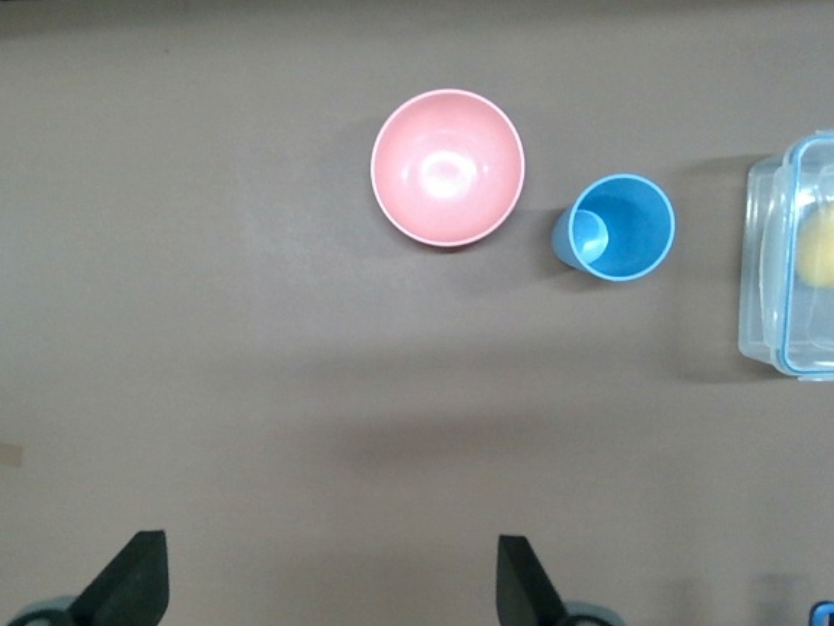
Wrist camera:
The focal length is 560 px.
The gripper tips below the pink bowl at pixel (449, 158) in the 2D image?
Yes.
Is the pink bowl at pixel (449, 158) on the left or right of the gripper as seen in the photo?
Right, no doubt.
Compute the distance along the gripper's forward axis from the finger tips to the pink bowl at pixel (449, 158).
Close to 39 centimetres.
